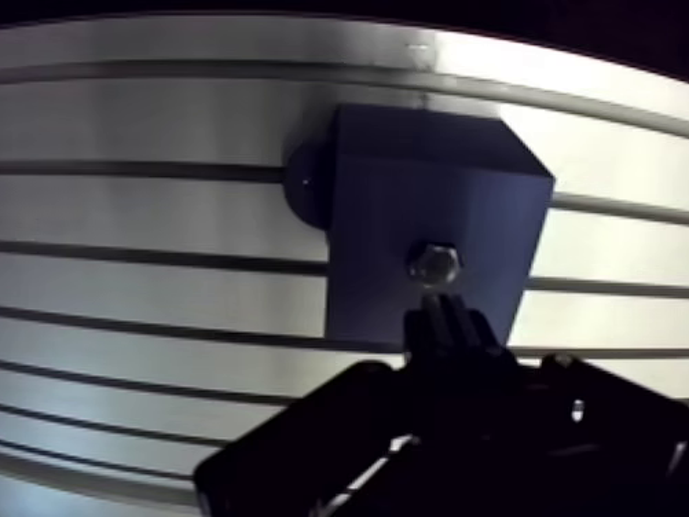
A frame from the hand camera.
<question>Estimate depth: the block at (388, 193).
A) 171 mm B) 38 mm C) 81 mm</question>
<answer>A) 171 mm</answer>
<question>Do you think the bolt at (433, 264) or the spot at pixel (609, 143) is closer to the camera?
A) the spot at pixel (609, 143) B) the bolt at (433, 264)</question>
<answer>B) the bolt at (433, 264)</answer>
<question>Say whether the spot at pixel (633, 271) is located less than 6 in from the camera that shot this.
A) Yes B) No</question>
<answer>B) No</answer>
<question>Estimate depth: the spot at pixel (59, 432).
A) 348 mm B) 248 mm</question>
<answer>A) 348 mm</answer>
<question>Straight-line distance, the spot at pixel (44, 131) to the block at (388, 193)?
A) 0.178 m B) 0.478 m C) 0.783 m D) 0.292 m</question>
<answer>A) 0.178 m</answer>
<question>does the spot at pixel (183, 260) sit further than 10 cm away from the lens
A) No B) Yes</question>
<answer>B) Yes</answer>
